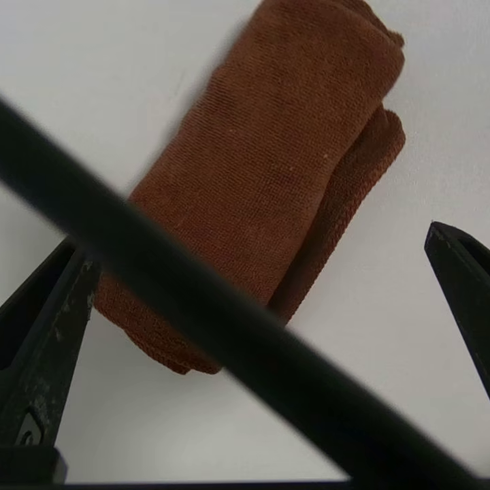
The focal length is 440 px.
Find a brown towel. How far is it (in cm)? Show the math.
Pixel: (280, 152)
Endpoints: (208, 83), (367, 191)
Size in pixels = sqrt((367 - 208)**2 + (191 - 83)**2) = 192 px
Actual size ~ 7.7 cm
Distance from the camera = focal length * actual size / size in pixels = 440 * 7.7 / 192 = 17.6 cm
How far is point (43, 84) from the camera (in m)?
0.22
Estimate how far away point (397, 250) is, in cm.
21.1
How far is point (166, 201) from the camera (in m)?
0.18
